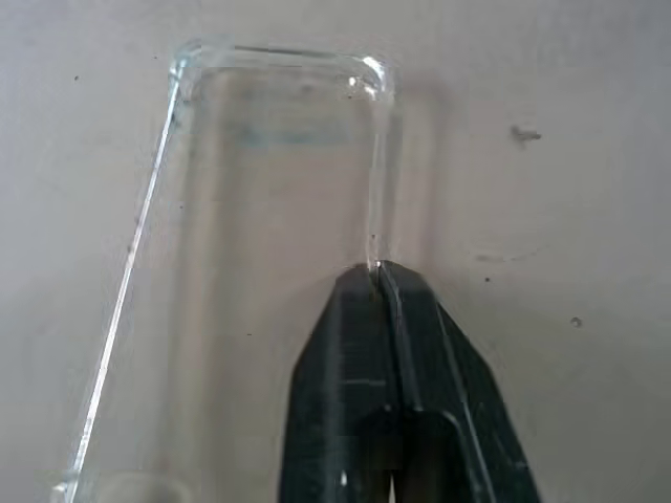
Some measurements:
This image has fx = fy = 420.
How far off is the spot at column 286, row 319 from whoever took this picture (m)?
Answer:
Around 0.099 m
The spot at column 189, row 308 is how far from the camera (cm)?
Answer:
Around 10.0 cm
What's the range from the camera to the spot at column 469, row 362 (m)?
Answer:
Around 0.066 m
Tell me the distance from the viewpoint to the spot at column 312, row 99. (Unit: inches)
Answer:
Around 4.4 in
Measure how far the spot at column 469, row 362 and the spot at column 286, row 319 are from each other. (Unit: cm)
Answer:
Around 4.7 cm
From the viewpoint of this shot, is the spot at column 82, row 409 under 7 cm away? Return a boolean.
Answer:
False
